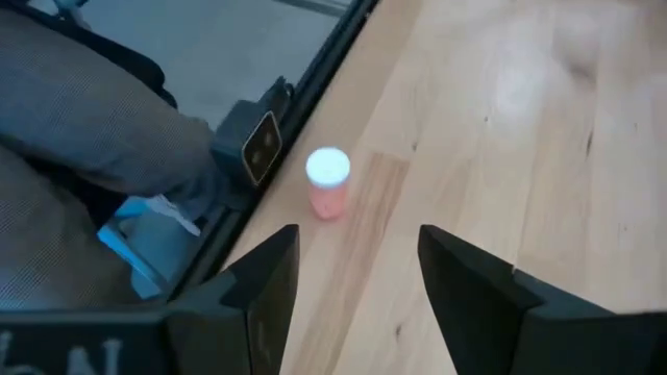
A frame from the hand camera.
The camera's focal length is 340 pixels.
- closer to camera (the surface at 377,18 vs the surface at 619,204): the surface at 619,204
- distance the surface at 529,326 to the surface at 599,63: 0.40 m
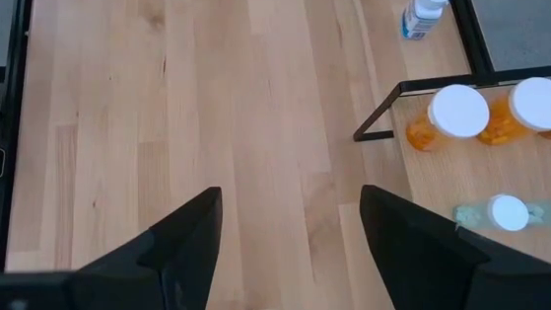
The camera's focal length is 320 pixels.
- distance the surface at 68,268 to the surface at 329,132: 0.42 m
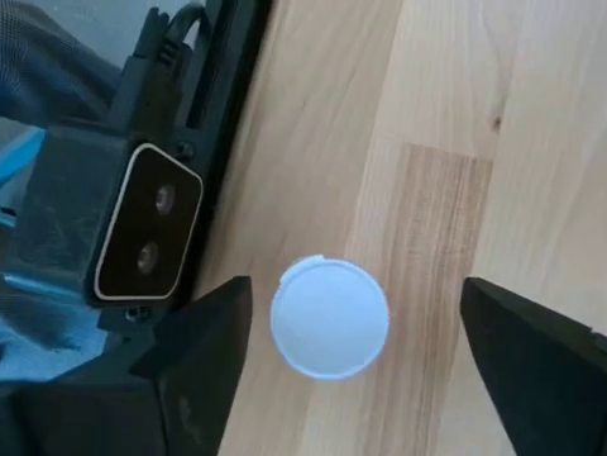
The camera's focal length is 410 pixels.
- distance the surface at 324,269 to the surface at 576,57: 0.14 m
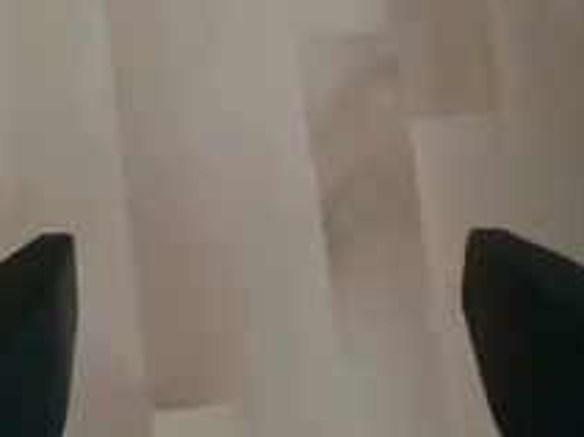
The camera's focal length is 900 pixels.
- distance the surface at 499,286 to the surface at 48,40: 0.38 m
